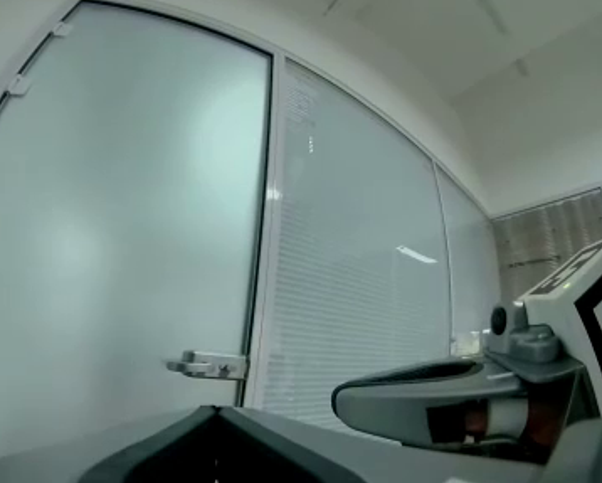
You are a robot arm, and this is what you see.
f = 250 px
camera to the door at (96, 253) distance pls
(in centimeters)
45
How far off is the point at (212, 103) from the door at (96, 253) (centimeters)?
61
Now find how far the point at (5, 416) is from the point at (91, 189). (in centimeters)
59
